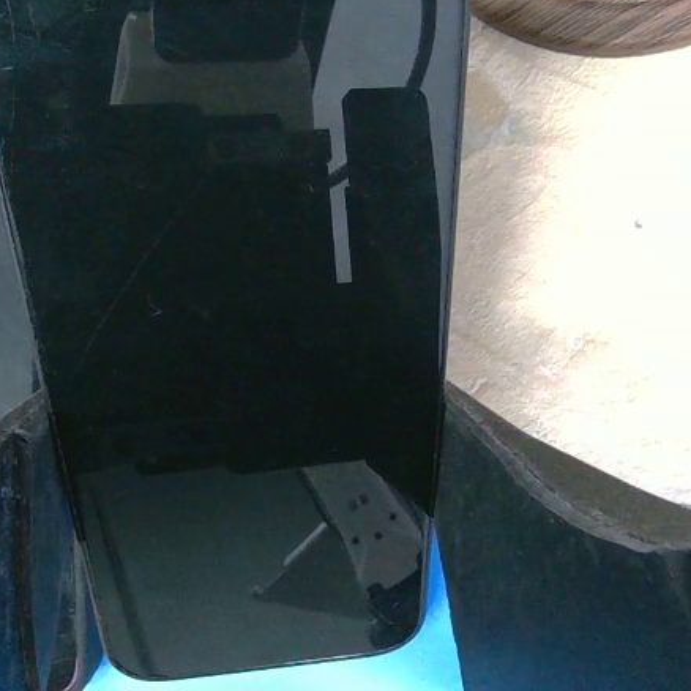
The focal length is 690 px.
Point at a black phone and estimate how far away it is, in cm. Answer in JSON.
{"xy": [220, 74], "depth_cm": 9.7}
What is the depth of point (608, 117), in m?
0.137
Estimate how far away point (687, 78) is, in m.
0.132
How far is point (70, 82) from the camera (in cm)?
9.5
